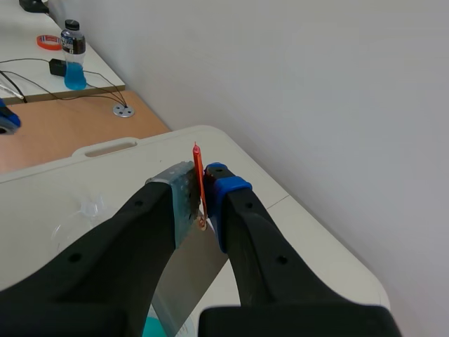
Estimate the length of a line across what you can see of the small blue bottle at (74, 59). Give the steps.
True size ≈ 22.9 cm
Opposite edges: (71, 19), (77, 90)
Size in pixels = √((77 - 71)² + (90 - 19)²) = 71 px
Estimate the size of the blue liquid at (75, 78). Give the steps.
True size ≈ 9.0 cm
Opposite edges: (75, 62), (75, 89)
Size in pixels = 89 - 62 = 27 px
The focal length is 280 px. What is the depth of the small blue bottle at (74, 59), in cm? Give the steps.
Depth = focal length × true size / size in pixels = 280 × 22.9 / 71 = 90.3 cm
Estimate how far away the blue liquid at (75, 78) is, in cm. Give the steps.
Depth = focal length × true size / size in pixels = 280 × 9.0 / 27 = 93.3 cm
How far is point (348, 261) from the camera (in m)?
0.527
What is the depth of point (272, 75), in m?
0.632
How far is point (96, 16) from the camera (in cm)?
110.2
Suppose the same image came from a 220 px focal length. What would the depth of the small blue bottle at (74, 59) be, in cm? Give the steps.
Depth = focal length × true size / size in pixels = 220 × 22.9 / 71 = 71.0 cm
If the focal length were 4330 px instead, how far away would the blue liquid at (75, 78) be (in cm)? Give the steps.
Depth = focal length × true size / size in pixels = 4330 × 9.0 / 27 = 1443.3 cm
